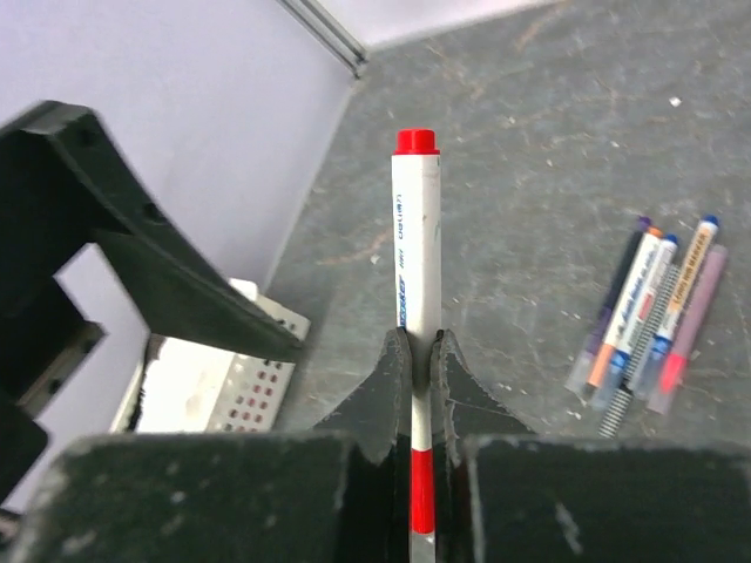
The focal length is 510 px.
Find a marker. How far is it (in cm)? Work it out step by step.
Position in the image: (658, 405)
Edge pixels: (657, 411), (723, 246)
Span in pixels = sqrt((723 - 657)**2 + (411 - 246)**2) = 178 px
Physical span ~ 11.8 cm
Distance = focal length * physical span / span in pixels = 510 * 11.8 / 178 = 33.8 cm
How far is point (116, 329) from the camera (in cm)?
61.9
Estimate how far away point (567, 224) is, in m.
0.43
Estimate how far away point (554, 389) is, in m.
0.38
